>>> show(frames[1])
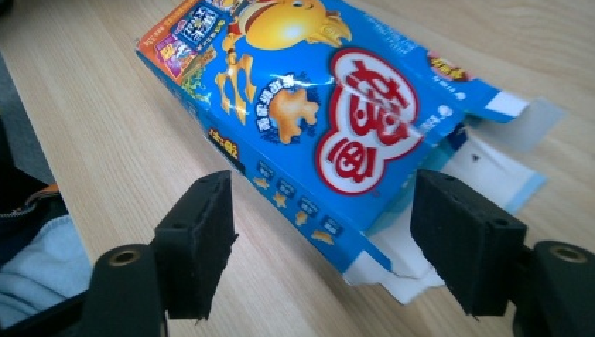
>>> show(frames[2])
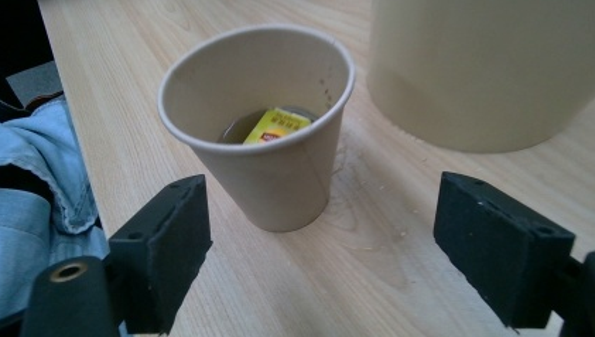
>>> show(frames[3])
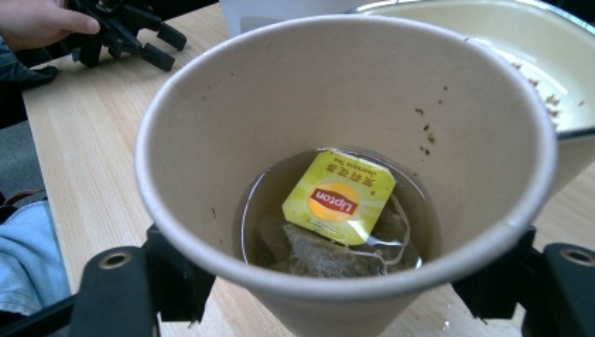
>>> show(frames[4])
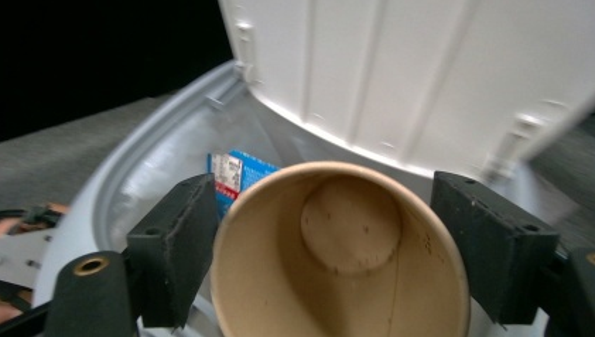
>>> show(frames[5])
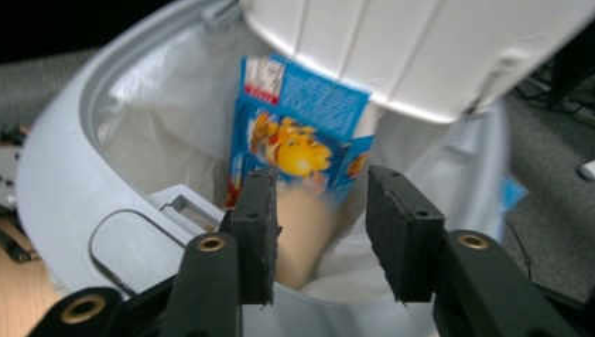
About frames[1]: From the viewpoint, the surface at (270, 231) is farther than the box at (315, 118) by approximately 3.5 cm.
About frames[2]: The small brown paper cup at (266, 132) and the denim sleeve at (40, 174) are 17.9 cm apart.
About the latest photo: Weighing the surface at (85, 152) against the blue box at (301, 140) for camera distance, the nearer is the surface at (85, 152).
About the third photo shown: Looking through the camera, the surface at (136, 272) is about 6.0 cm away.
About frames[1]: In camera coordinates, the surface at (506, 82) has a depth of 16.2 cm.
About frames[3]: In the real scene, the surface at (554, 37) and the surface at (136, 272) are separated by 24.0 cm, point to point.
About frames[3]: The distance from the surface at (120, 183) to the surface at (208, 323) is 16.9 cm.
